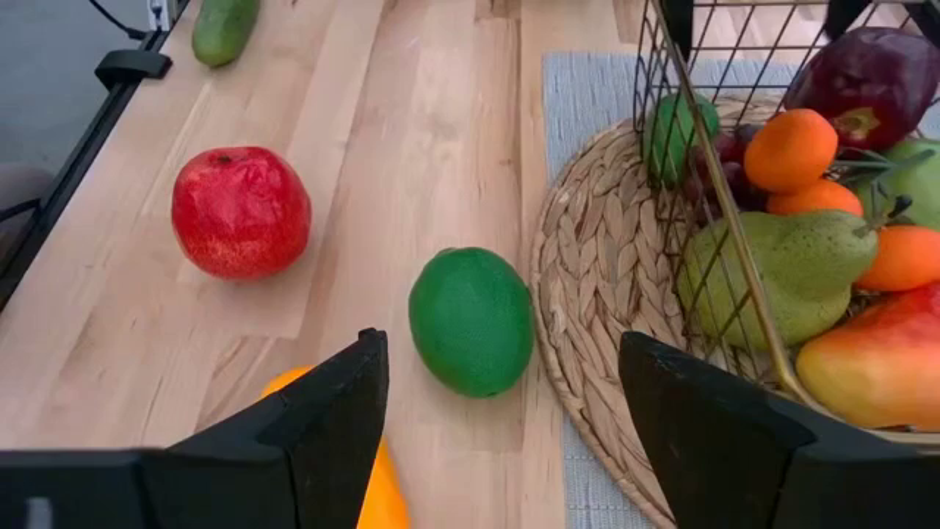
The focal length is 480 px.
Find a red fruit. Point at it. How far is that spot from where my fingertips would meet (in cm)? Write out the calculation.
Where the fingertips would meet: pixel (513, 348), depth: about 10.9 cm
Red fruit: pixel (240, 196), depth: about 26.5 cm
Forward = object depth - fingertip depth = 26.5 - 10.9 = 15.6 cm
Right of the fingertips: about -13.7 cm
Down from the fingertips: about -5.8 cm
Straight-line distance = sqrt(forward^2 + right^2 + down^2) = sqrt(15.6^2 + (-13.7)^2 + (-5.8)^2) = 21.6 cm
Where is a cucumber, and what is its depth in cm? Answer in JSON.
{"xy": [229, 37], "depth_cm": 41.5}
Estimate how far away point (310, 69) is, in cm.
42.2
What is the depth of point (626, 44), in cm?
44.3
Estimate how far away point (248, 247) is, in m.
0.269
